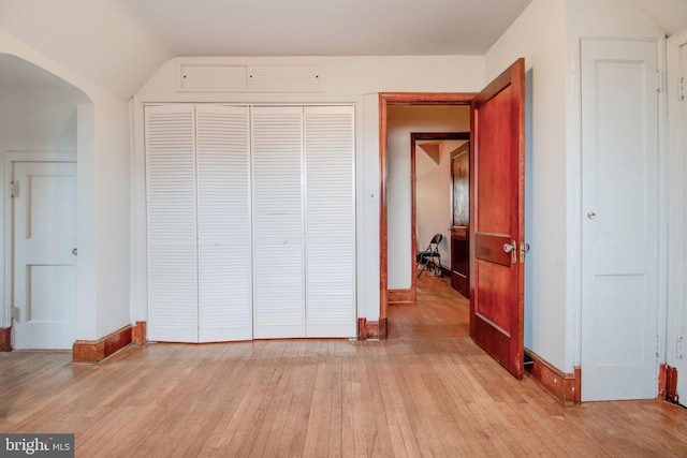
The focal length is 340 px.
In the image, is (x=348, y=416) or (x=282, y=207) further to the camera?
(x=282, y=207)

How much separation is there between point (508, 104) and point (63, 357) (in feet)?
12.8

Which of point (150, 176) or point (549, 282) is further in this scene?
point (150, 176)

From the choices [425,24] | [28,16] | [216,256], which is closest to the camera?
[28,16]

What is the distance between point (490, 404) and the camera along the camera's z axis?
2.00 meters

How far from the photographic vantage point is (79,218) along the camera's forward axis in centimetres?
265

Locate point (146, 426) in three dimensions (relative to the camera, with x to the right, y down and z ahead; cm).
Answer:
(-105, 105, 182)

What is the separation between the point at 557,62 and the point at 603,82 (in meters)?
0.28

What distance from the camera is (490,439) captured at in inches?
66.5

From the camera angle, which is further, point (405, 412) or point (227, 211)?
point (227, 211)

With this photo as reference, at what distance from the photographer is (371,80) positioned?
10.1 ft

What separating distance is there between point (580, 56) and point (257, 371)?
290cm

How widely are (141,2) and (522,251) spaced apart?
9.73ft

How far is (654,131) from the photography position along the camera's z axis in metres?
2.00

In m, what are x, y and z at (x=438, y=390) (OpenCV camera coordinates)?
(0.60, 1.03, 2.17)

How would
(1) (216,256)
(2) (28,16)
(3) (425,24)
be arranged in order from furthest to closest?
(1) (216,256)
(3) (425,24)
(2) (28,16)

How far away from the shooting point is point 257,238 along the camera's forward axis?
305 cm

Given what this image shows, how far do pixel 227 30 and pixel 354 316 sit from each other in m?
2.55

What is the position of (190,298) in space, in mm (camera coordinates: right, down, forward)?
(-1347, 615, 3004)

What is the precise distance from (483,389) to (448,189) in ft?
15.5

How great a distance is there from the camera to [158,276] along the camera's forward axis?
3.03 metres

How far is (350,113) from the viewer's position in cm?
304

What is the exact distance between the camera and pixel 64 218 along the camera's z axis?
290cm
